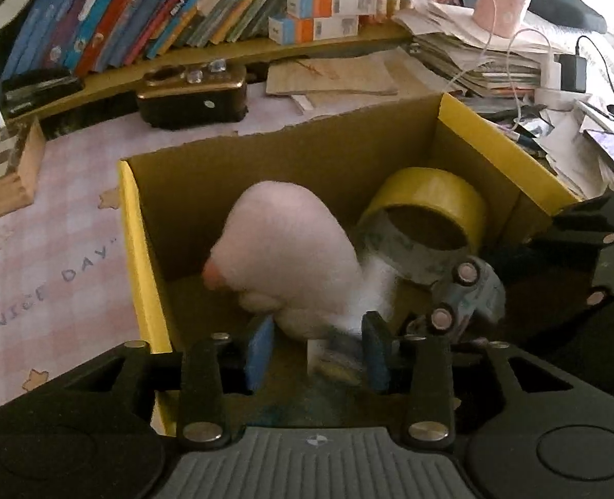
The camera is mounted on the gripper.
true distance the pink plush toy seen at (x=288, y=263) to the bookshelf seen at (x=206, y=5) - 49.7 cm
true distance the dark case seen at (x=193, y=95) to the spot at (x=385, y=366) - 40.5 cm
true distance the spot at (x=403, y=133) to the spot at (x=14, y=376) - 35.5 cm
